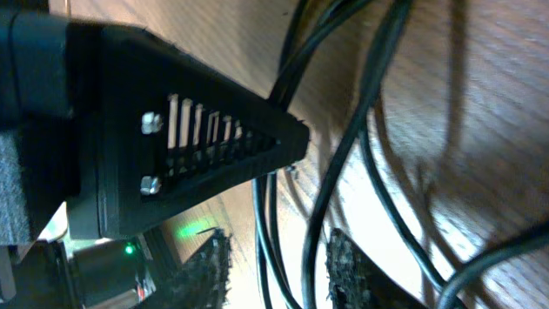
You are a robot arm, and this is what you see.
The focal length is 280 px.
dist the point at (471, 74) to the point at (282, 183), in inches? 4.0
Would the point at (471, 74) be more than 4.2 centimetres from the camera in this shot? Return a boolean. True
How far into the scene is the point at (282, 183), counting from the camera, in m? 0.163
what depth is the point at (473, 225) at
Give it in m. 0.094
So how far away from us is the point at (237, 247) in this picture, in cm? 21.1
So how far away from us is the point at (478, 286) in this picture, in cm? 9.6
